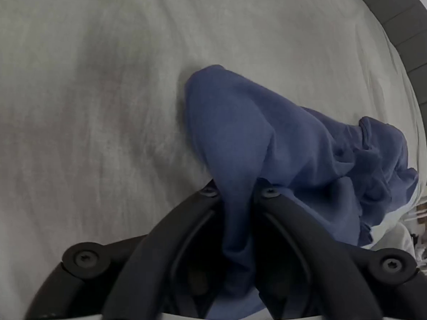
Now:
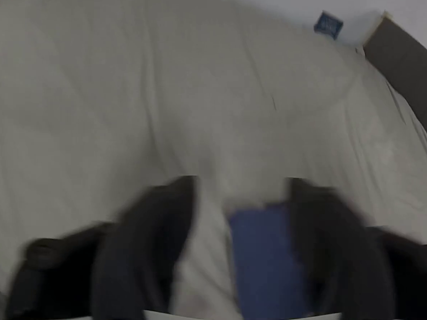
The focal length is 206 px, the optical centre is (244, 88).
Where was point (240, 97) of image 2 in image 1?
out of view
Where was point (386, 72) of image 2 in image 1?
[382, 19]
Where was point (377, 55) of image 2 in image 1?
[375, 1]
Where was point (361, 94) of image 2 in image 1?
[365, 26]
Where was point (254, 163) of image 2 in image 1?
[279, 40]
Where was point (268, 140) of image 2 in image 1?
[292, 20]
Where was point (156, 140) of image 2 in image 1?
out of view
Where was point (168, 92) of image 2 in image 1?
out of view
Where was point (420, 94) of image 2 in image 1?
[413, 51]
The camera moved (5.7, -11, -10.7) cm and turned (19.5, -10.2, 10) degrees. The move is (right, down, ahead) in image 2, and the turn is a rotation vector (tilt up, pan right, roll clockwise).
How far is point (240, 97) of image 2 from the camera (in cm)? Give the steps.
In image 1: out of view, so can't triangulate
Depth by eye ≈ 41.7 cm
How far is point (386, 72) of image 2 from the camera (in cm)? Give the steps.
In image 1: (382, 19)
Lens distortion: too large to triangulate
Depth by eye ≈ 95.2 cm
